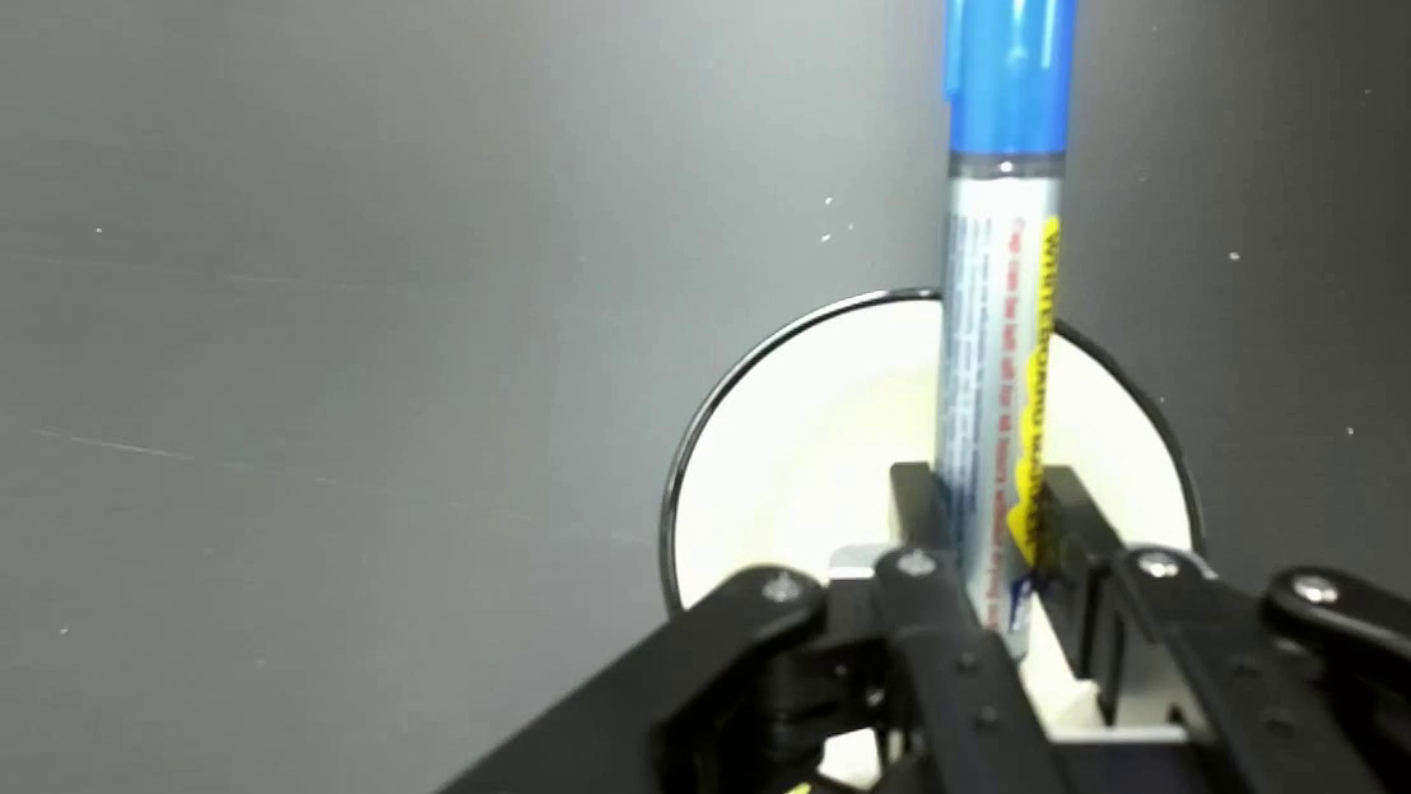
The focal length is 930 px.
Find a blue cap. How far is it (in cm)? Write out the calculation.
Position in the image: (1010, 3)
Edge pixels: (947, 51), (1070, 57)
Size in pixels = √((1070 - 947)² + (57 - 51)²) = 123 px
Actual size ≈ 1.8 cm
Distance from the camera = focal length × actual size / size in pixels = 930 × 1.8 / 123 = 13.6 cm
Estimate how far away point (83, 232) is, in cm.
30.2
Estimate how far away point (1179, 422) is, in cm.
25.9
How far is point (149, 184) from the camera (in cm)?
30.7
